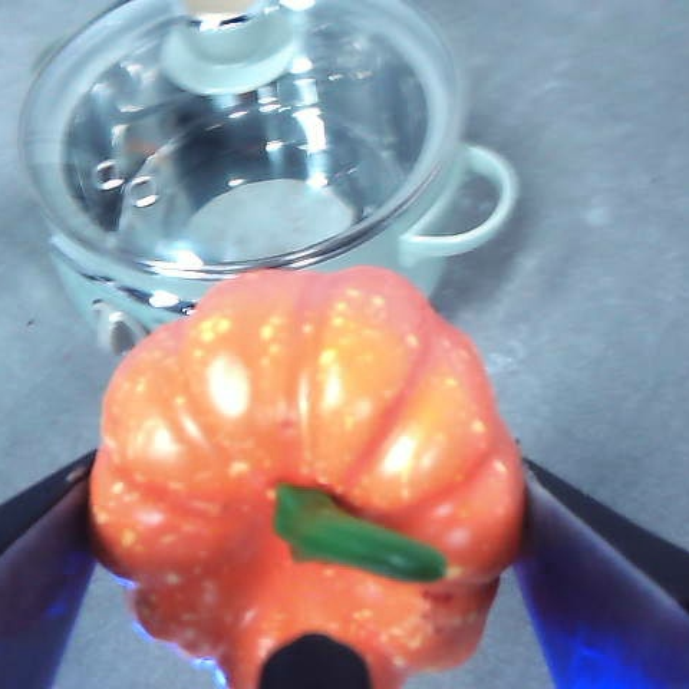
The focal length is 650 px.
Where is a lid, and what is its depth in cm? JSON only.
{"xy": [204, 137], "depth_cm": 47.0}
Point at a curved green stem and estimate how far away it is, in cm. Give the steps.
Position in the image: (319, 531)
Edge pixels: (274, 517), (437, 550)
Size in the image = sqrt((437 - 274)**2 + (550 - 517)**2) = 166 px
True size ~ 2.3 cm
Depth = focal length * true size / size in the image = 650 * 2.3 / 166 = 9.0 cm
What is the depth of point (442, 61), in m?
0.36
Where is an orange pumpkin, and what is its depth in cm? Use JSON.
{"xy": [326, 381], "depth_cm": 9.7}
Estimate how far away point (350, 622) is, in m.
0.09
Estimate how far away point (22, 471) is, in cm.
40.2
